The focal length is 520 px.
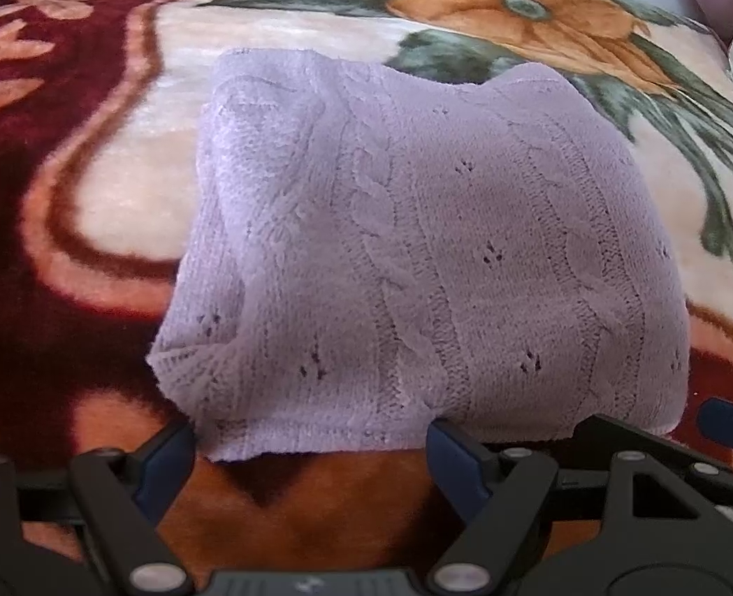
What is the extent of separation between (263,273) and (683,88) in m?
0.710

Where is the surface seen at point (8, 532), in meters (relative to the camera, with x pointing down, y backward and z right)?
(0.035, -0.057, -0.052)

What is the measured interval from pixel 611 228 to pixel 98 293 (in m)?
0.219

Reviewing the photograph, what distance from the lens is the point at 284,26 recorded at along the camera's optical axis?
389 mm

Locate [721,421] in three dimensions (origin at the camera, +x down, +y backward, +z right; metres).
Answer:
(0.054, -0.188, 0.160)

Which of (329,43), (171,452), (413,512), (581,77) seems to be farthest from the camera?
(581,77)

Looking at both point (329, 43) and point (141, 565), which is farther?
point (329, 43)

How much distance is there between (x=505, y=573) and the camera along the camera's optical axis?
0.063 meters

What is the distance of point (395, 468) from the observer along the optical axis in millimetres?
181

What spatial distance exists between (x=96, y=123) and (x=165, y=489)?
247 millimetres

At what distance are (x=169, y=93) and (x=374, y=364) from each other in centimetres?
24.4

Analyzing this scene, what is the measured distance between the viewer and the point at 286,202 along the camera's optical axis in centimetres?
17.2

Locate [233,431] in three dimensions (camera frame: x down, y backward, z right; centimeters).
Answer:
(4.0, -14.9, -4.0)

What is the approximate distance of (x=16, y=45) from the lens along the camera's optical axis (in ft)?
1.038

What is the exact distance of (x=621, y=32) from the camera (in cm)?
64.6

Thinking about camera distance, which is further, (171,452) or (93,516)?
(171,452)

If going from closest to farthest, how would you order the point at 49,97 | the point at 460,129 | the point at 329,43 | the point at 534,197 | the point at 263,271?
1. the point at 263,271
2. the point at 534,197
3. the point at 460,129
4. the point at 49,97
5. the point at 329,43

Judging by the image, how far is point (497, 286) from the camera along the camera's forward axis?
0.615 feet

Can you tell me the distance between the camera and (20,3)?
370mm

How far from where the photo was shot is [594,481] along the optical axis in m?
0.093

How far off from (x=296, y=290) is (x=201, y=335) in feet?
0.101

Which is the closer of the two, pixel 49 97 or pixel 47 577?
pixel 47 577

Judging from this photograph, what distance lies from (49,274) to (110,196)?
54 mm
